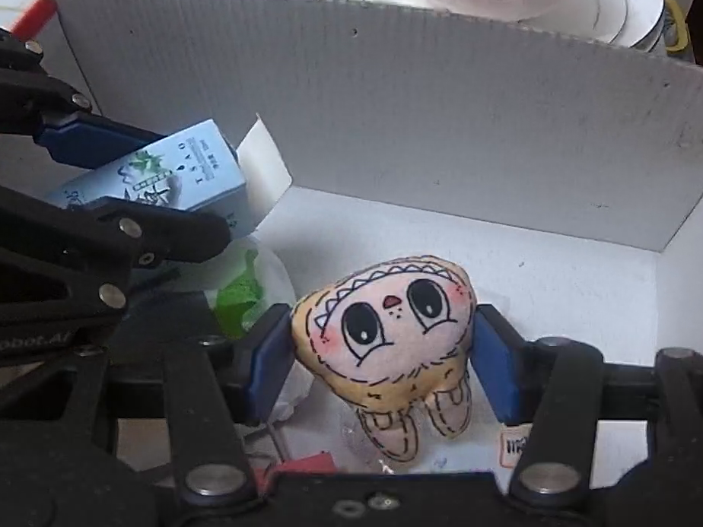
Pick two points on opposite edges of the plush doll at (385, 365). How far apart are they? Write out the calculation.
True size ≈ 3.6 cm
Opposite edges: (333, 390), (472, 326)
Size in pixels = √((472 − 333)² + (390 − 326)²) = 153 px
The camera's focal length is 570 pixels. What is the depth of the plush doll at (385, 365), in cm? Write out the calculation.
Distance = focal length × true size ÷ size in pixels = 570 × 3.6 ÷ 153 = 13.4 cm
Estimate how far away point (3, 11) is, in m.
0.364
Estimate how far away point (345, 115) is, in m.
0.215
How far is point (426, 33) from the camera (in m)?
0.177
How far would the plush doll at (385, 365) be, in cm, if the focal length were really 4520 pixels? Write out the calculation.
Distance = focal length × true size ÷ size in pixels = 4520 × 3.6 ÷ 153 = 106.4 cm
